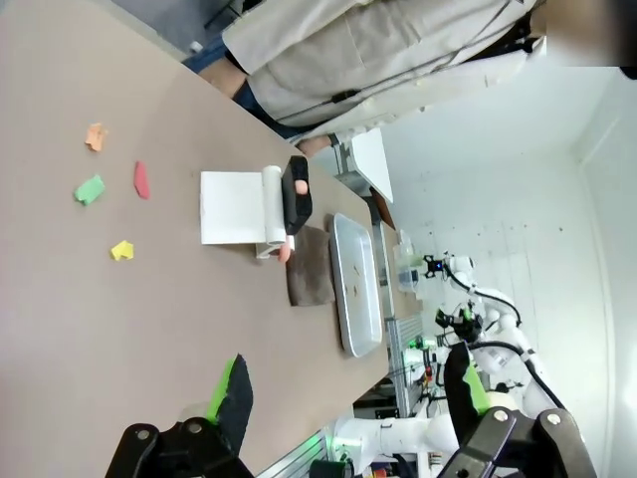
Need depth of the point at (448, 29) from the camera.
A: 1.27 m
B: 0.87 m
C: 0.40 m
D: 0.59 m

D

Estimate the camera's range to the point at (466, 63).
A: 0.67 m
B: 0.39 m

A

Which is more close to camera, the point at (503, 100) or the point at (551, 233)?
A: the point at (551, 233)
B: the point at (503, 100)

B

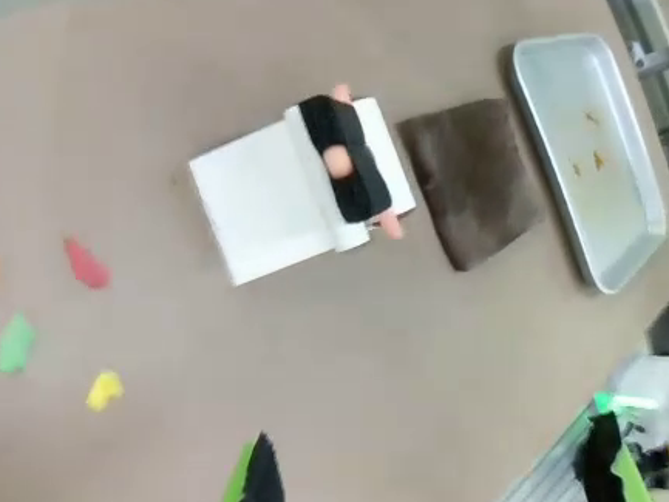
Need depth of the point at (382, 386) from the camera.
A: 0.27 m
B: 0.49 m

B

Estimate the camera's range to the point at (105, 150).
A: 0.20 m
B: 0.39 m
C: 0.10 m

B

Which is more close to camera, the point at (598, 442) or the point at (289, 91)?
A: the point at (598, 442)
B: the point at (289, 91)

A

